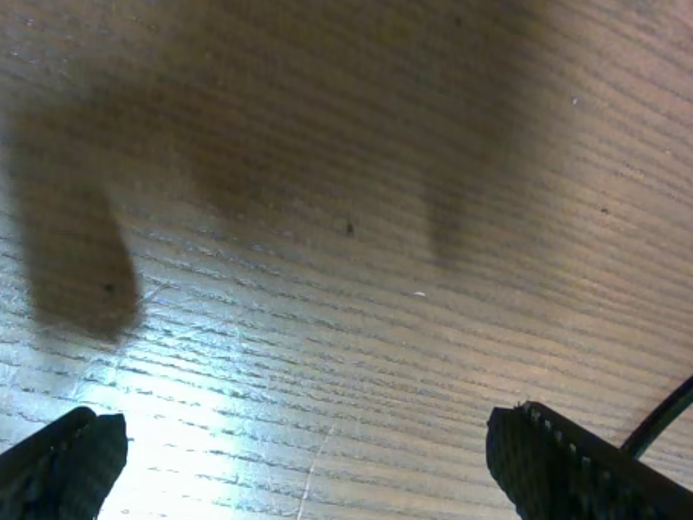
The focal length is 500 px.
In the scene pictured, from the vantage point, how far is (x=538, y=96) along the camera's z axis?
125mm

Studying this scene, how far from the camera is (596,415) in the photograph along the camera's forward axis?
16.5 centimetres

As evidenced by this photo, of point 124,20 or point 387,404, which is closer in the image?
point 124,20

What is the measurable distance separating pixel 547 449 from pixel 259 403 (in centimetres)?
7.1

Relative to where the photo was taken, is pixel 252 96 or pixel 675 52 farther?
pixel 675 52

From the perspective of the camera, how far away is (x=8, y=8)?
3.37 inches

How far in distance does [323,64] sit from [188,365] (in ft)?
0.248

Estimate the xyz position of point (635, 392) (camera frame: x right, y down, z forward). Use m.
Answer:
(0.093, 0.043, 0.167)

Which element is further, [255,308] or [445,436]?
[445,436]

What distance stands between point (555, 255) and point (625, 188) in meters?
0.027

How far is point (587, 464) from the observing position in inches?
2.71

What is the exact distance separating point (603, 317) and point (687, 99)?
6.4 cm

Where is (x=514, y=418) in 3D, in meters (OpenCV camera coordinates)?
(0.029, 0.028, 0.089)

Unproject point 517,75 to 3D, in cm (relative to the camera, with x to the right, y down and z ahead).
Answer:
(4.1, -4.4, 12.2)

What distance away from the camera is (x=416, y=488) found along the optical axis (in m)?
0.150

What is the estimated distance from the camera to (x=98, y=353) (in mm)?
108

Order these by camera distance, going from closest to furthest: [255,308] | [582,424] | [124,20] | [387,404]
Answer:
[124,20], [255,308], [387,404], [582,424]

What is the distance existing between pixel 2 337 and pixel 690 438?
217 mm

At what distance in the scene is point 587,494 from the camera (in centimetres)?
6.9

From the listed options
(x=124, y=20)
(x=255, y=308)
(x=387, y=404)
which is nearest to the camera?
(x=124, y=20)

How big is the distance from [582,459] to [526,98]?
8.7 centimetres

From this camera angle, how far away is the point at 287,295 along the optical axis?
119mm

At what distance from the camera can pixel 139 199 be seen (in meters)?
0.102
